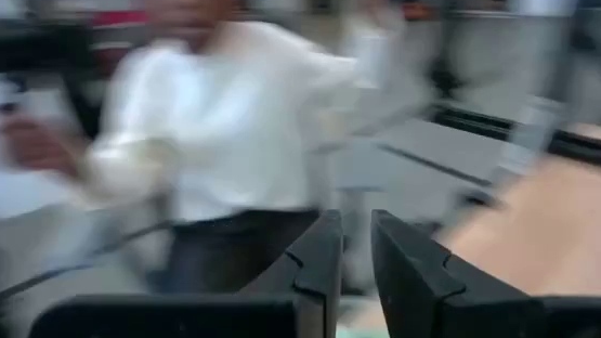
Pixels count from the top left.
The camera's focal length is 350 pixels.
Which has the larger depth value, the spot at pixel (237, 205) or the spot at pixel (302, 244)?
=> spot at pixel (237, 205)
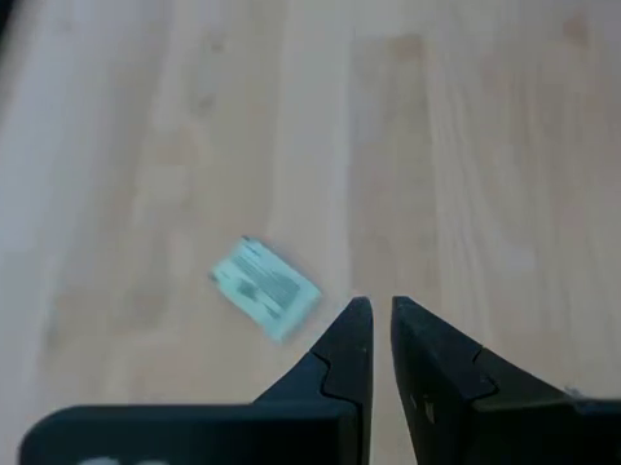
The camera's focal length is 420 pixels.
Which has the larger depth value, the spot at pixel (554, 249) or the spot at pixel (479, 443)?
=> spot at pixel (554, 249)
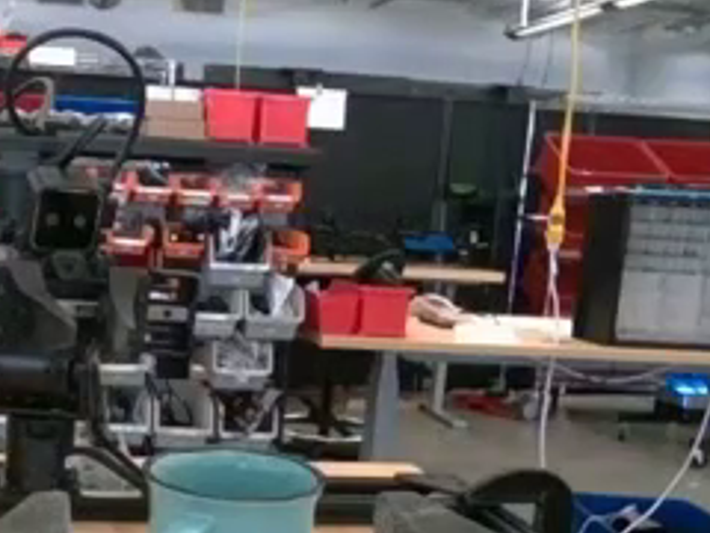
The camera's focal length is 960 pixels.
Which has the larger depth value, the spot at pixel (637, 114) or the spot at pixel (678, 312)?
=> spot at pixel (637, 114)
